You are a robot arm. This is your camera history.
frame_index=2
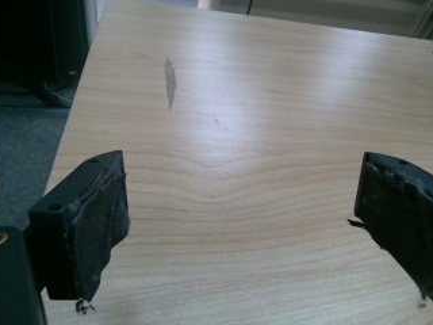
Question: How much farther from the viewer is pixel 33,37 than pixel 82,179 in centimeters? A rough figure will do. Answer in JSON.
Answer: {"result_cm": 105}

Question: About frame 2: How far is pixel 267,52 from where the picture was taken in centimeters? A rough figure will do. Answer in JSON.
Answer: {"result_cm": 36}

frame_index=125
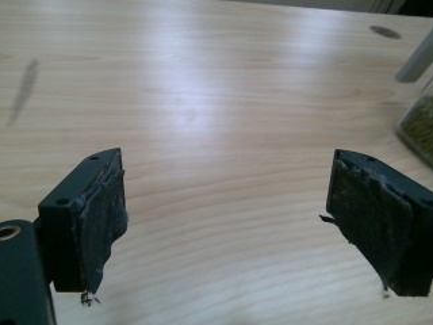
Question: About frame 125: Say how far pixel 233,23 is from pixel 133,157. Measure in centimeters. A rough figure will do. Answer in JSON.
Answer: {"result_cm": 27}

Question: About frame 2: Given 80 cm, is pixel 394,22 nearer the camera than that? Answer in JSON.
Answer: {"result": false}

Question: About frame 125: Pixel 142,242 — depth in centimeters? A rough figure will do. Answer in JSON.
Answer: {"result_cm": 14}

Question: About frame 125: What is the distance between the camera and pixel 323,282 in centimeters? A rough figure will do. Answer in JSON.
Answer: {"result_cm": 15}

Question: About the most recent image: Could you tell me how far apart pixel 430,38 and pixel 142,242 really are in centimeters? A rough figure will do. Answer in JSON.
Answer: {"result_cm": 29}

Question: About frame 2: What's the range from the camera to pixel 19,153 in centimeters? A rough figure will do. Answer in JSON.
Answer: {"result_cm": 112}

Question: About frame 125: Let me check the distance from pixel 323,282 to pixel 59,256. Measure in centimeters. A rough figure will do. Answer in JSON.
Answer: {"result_cm": 13}

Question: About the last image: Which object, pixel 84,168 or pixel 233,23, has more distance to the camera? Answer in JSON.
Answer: {"result": "pixel 233,23"}

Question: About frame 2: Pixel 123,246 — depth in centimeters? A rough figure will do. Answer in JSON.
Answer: {"result_cm": 14}

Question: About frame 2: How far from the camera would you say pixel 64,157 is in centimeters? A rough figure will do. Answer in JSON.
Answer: {"result_cm": 17}

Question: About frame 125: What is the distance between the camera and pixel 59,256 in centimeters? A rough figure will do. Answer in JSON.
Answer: {"result_cm": 7}

